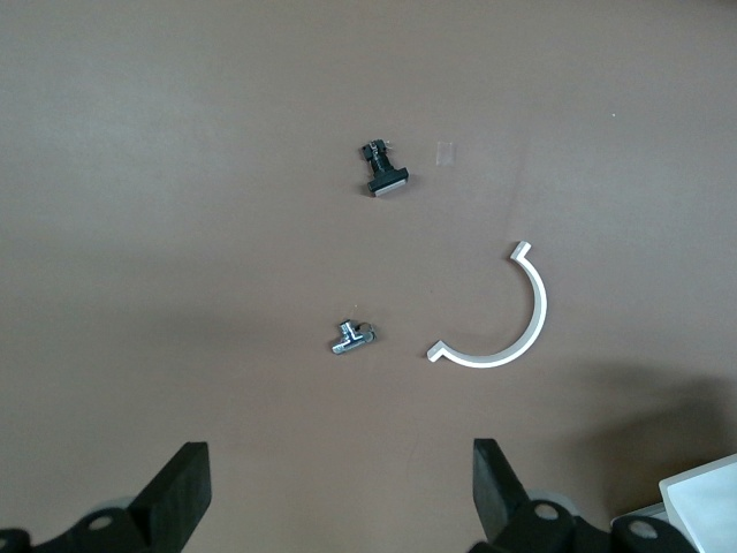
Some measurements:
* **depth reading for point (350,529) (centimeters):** 63.3
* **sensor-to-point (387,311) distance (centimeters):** 58.8
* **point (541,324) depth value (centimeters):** 57.7
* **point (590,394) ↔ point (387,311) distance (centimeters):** 30.3
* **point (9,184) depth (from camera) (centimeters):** 55.7
